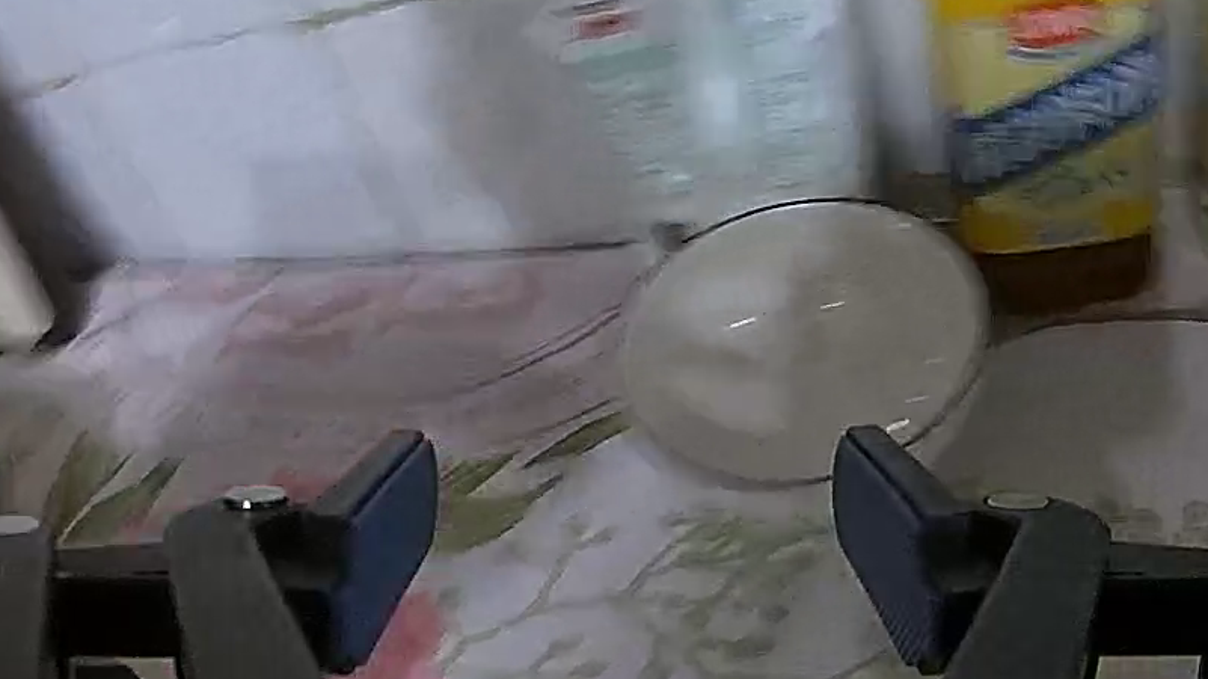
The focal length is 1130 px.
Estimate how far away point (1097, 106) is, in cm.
35.0
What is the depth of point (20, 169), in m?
0.566
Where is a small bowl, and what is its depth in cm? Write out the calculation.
Position in the image: (792, 325)
Opposite edges: (622, 368), (988, 316)
Apparent size = √((988 - 622)² + (368 - 316)²) = 370 px
Actual size ≈ 12.1 cm
Distance from the camera = focal length × actual size / apparent size = 1130 × 12.1 / 370 = 37.0 cm
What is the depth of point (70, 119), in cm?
54.1
